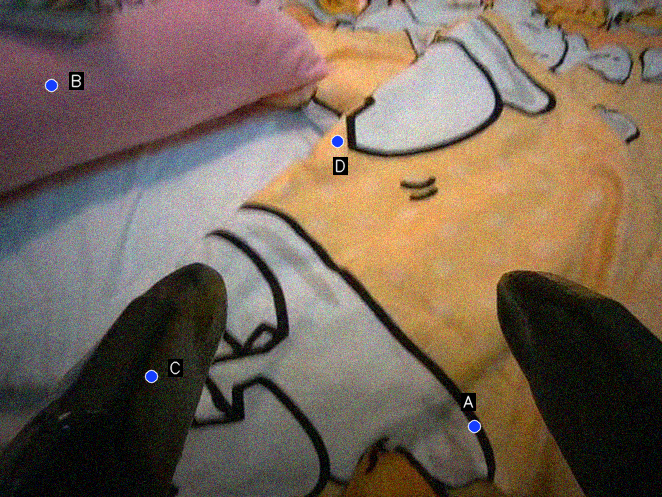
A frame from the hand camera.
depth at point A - 25 cm
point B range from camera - 24 cm
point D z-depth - 29 cm
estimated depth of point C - 6 cm
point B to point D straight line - 17 cm
